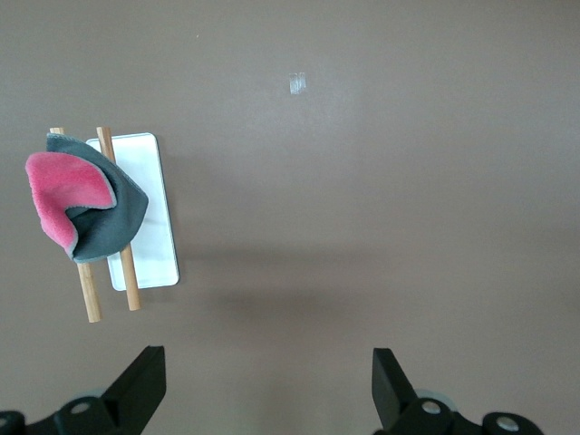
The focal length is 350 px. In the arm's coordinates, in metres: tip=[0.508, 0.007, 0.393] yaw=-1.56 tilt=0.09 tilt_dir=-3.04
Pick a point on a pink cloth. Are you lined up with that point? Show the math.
Pink cloth: pixel (65, 181)
Going straight down, the gripper lands at: (284, 216)
Error right in the picture ≈ -0.224 m
Error up in the picture ≈ 0.070 m
Picture right, in the arm's axes = (cos(yaw), sin(yaw)) = (cos(-1.56), sin(-1.56)) = (0.011, -1.000)
Picture up, in the arm's axes = (-sin(yaw), cos(yaw)) = (1.000, 0.011)
Move = error right × picture right + error up × picture up = -0.224 × (0.011, -1.000) + 0.070 × (1.000, 0.011) = (0.068, 0.225) m
Target = tip + move = (0.508, 0.007) + (0.068, 0.225) = (0.576, 0.232) m
Length of the move = √(0.068² + 0.225²) = 0.235 m
Lined up (within 0.02 m)? 0.235 ≥ 0.02, so no
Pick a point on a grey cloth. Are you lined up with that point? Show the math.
Grey cloth: pixel (105, 231)
Going straight down, the gripper lands at: (284, 216)
Error right in the picture ≈ -0.211 m
Error up in the picture ≈ 0.008 m, after correcting for the viewing angle (in raw pixels, the point is below the landing spot)
Picture right, in the arm's axes = (cos(yaw), sin(yaw)) = (cos(-1.56), sin(-1.56)) = (0.011, -1.000)
Picture up, in the arm's axes = (-sin(yaw), cos(yaw)) = (1.000, 0.011)
Move = error right × picture right + error up × picture up = -0.211 × (0.011, -1.000) + 0.008 × (1.000, 0.011) = (0.006, 0.211) m
Target = tip + move = (0.508, 0.007) + (0.006, 0.211) = (0.514, 0.218) m
Length of the move = √(0.006² + 0.211²) = 0.211 m
Lined up (within 0.02 m)? 0.211 ≥ 0.02, so no
